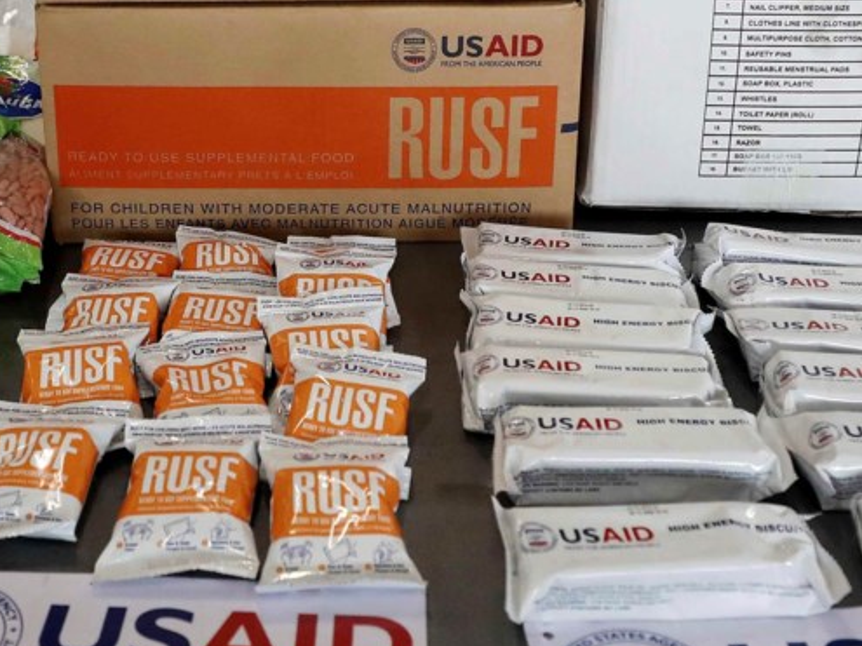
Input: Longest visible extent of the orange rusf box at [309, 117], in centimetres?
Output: roughly 35.8 centimeters
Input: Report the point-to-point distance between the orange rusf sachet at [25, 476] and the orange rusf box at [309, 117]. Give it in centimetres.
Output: roughly 37.2 centimeters
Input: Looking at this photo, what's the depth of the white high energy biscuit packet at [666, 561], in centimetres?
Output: roughly 106.6 centimeters
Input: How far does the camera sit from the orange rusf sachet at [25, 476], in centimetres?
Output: roughly 114.1 centimeters
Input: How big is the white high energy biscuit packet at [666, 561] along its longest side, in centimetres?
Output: roughly 16.9 centimeters
